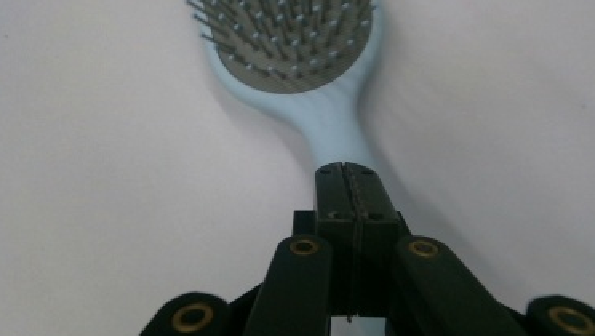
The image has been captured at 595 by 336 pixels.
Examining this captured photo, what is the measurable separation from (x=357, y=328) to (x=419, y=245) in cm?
4.4

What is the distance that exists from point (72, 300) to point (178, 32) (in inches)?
4.73

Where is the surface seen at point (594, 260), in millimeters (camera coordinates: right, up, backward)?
(107, -33, -121)

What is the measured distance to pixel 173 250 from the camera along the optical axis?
13.9 centimetres

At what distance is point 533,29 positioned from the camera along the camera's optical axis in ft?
0.463

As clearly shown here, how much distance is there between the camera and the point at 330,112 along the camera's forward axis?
0.108 metres

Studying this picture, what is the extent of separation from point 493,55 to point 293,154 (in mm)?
93

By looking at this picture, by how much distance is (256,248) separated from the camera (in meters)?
0.135

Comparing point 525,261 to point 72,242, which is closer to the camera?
point 525,261

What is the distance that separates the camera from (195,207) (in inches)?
5.56

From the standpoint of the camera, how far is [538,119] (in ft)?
0.438

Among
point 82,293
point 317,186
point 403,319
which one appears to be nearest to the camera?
point 403,319

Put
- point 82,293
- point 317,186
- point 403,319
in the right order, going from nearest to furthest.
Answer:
point 403,319
point 317,186
point 82,293

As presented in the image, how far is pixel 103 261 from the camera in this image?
0.141 m

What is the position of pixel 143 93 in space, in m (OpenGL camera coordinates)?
(-0.068, 0.033, -0.154)

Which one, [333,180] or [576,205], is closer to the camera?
[333,180]

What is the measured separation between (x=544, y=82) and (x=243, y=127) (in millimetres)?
124

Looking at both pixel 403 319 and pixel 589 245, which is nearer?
pixel 403 319

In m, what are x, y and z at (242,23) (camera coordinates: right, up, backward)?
(-0.019, 0.051, -0.122)

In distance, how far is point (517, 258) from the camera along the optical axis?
0.407 ft

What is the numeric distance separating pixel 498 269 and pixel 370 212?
0.079 m

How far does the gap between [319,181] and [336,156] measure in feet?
0.063

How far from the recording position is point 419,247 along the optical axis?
0.229 ft
